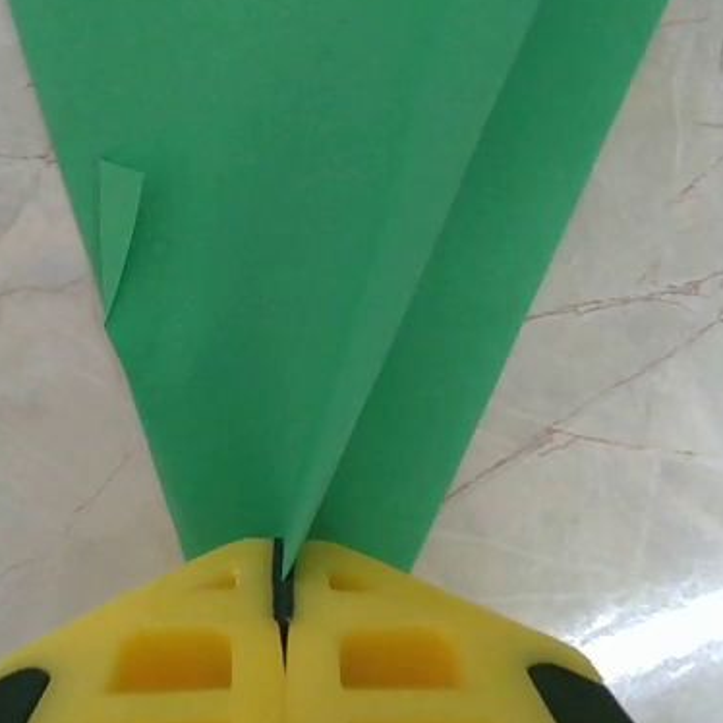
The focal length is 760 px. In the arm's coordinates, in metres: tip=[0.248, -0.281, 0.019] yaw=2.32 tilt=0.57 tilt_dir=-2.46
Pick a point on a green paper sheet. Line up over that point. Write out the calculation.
Green paper sheet: at (321, 35)
Spot straight below the gripper: (284, 577)
Offset right in the picture ≈ 0.006 m
Offset up in the picture ≈ 0.071 m
Picture right, in the arm's axes = (cos(yaw), sin(yaw)) = (cos(2.32), sin(2.32)) = (-0.681, 0.732)
Picture up, in the arm's axes = (-sin(yaw), cos(yaw)) = (-0.732, -0.681)
Move = offset right * picture right + offset up * picture up = 0.006 * (-0.681, 0.732) + 0.071 * (-0.732, -0.681) = (-0.056, -0.044) m
Goal = tip + move = (0.248, -0.281) + (-0.056, -0.044) = (0.192, -0.325) m
Length of the move = sqrt((-0.056)^2 + (-0.044)^2) = 0.071 m
Already lined up (within 0.02 m)? 0.071 >= 0.02, so no
